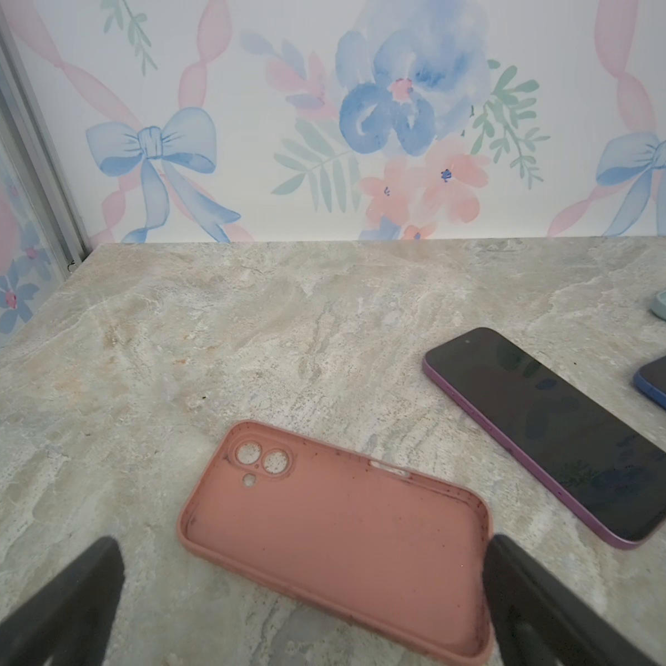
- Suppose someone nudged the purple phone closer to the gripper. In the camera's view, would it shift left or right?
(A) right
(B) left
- (B)
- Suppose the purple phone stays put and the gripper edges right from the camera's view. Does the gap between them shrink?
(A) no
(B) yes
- (B)
